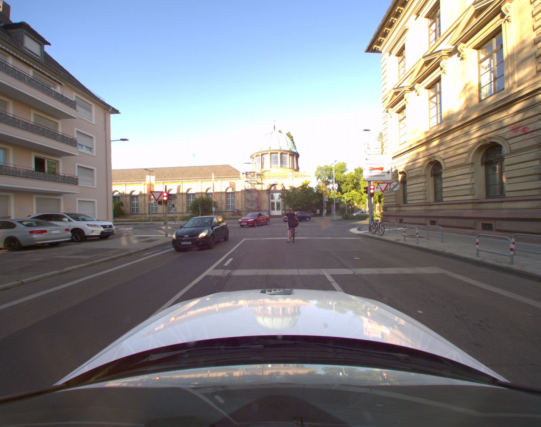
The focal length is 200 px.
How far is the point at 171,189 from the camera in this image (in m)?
50.3

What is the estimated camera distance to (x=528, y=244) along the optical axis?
7366mm

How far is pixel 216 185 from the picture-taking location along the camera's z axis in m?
49.2

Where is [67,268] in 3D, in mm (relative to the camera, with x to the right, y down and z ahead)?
(-6386, 1701, 6258)

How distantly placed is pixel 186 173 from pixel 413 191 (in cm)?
5174

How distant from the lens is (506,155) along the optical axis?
27.7ft

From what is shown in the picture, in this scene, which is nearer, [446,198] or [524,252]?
[524,252]

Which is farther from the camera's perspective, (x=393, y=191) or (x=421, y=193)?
(x=393, y=191)

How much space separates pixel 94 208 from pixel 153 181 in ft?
103

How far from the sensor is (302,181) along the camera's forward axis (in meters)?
47.8

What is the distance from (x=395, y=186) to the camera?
13921mm

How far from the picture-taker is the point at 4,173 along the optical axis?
10.5 meters

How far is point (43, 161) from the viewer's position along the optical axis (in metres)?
15.2

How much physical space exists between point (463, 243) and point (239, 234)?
40.1ft

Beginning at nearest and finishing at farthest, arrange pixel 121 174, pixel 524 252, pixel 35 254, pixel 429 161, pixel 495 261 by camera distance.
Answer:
1. pixel 495 261
2. pixel 524 252
3. pixel 35 254
4. pixel 429 161
5. pixel 121 174

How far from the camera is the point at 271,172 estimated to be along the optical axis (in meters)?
49.7

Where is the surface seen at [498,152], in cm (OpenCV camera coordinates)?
(1013, -268, 915)

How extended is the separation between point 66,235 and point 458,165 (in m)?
20.1

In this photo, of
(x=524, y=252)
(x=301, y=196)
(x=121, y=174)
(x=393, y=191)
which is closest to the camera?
(x=524, y=252)

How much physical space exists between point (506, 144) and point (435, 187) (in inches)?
187

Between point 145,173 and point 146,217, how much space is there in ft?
53.6

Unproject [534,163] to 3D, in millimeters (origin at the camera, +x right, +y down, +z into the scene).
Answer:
(9723, -1786, 7576)

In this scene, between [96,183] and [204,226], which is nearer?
[204,226]
